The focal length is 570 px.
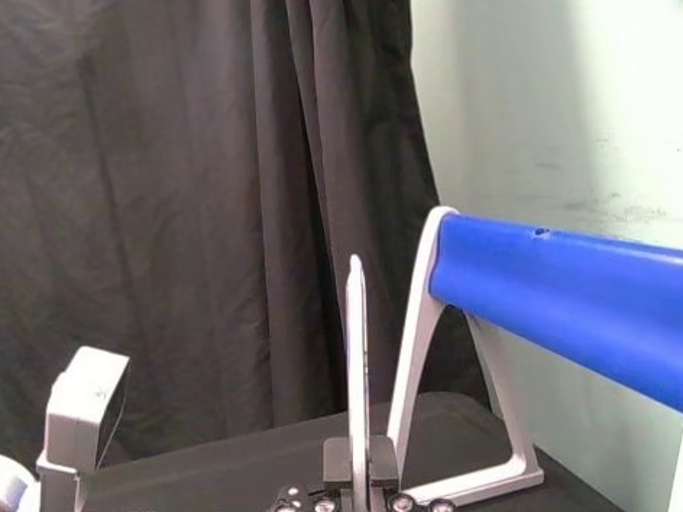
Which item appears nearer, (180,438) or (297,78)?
(297,78)

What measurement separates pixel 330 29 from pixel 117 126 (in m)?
0.52

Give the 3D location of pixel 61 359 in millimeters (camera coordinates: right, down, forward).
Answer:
(-616, 228, 1231)

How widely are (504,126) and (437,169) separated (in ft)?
0.96

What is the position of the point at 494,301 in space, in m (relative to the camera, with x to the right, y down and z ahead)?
(0.105, 0.031, 0.395)

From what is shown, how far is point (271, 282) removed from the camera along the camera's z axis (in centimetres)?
104.7

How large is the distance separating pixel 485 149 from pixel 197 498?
0.82 meters

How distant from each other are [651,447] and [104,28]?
47.46 inches

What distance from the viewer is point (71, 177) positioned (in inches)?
45.61

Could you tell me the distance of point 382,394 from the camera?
965mm

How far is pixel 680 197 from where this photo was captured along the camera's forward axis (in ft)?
2.32

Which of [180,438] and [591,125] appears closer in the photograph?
[591,125]

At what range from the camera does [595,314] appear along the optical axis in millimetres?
301

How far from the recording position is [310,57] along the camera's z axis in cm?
91.9

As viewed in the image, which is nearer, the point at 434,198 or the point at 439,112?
the point at 434,198

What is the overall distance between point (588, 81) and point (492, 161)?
0.952 feet

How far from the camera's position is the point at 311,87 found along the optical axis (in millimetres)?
921

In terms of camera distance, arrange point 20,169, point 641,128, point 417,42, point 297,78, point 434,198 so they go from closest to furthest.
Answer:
point 641,128
point 297,78
point 434,198
point 20,169
point 417,42

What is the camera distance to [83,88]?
3.695 feet

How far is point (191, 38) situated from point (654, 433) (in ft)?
3.42

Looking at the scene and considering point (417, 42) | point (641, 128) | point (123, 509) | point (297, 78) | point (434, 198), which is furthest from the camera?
point (417, 42)

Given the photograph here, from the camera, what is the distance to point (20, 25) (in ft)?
3.65

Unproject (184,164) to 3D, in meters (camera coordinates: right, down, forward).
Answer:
(-0.316, -0.185, 1.135)
